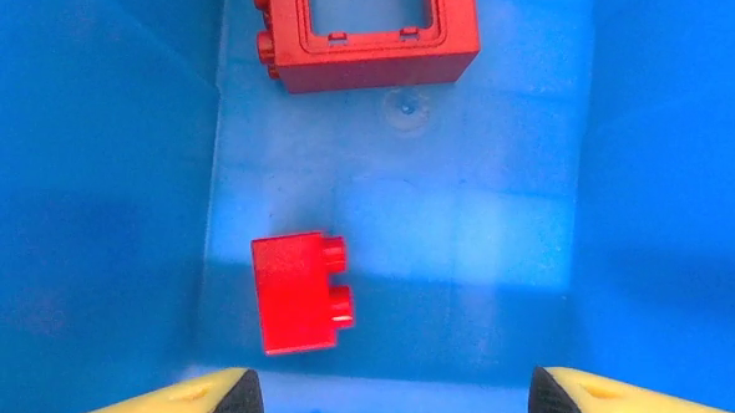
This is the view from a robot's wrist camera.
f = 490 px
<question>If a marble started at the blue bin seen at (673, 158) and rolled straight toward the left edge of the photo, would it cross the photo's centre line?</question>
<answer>yes</answer>
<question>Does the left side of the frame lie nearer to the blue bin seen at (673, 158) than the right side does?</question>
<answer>no</answer>
